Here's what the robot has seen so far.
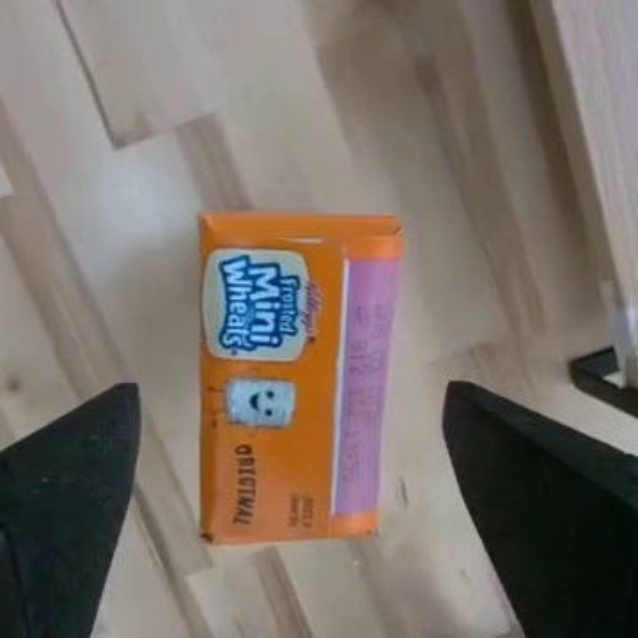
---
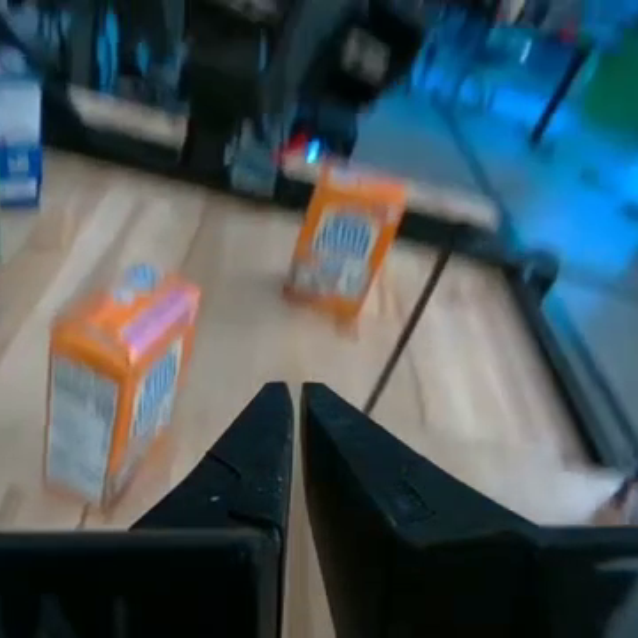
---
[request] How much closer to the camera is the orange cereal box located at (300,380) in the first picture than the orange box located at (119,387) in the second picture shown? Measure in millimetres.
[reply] 142 millimeters.
